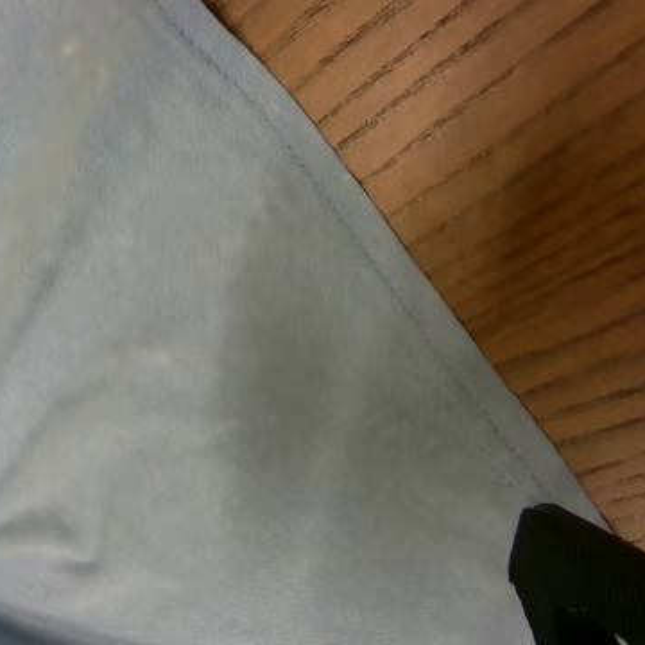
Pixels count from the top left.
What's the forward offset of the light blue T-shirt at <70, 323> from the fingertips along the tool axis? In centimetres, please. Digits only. 10.7
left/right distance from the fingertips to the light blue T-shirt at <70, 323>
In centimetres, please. left: 5.9
